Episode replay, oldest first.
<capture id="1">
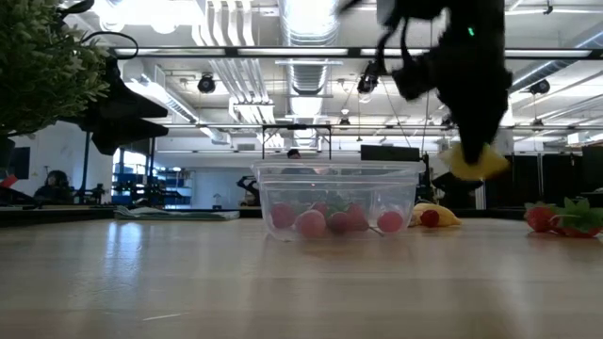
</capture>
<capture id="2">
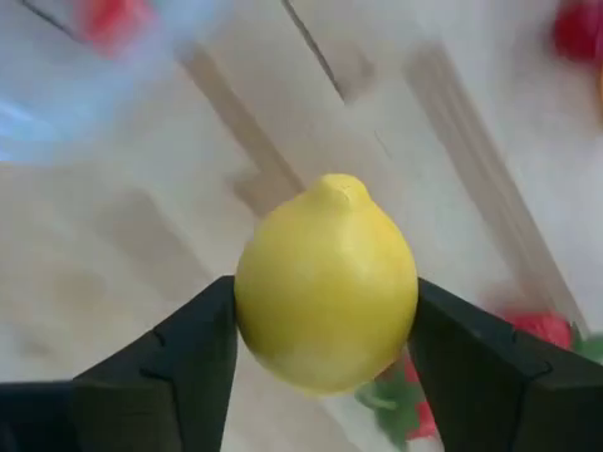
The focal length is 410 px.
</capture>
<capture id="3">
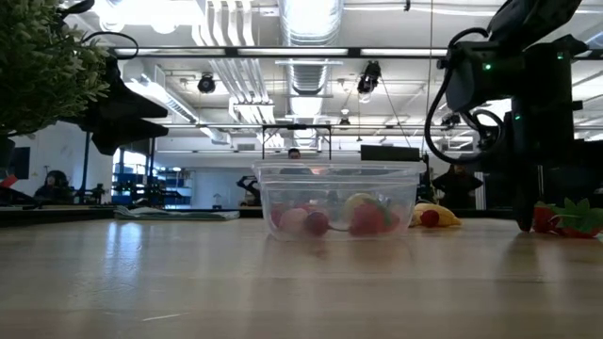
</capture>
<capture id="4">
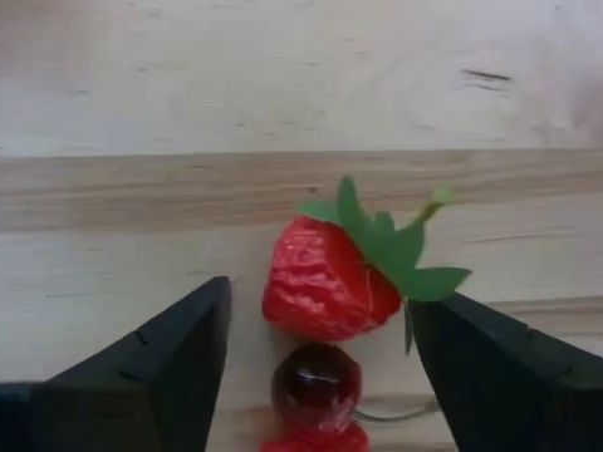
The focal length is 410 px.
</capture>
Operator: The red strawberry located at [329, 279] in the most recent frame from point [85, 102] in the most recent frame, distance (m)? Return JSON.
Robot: {"value_m": 0.073}
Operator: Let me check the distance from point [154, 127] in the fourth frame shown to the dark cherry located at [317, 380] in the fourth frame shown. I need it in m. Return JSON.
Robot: {"value_m": 0.075}
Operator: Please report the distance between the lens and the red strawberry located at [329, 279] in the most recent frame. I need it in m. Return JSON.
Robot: {"value_m": 0.088}
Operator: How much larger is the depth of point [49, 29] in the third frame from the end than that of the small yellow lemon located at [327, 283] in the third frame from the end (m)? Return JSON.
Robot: {"value_m": 0.070}
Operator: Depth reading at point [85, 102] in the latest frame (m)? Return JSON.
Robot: {"value_m": 0.098}
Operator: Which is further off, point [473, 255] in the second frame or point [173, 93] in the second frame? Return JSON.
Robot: {"value": "point [473, 255] in the second frame"}
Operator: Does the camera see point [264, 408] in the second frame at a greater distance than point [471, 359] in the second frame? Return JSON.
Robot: {"value": true}
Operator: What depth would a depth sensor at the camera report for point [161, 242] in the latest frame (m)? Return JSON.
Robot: {"value_m": 0.107}
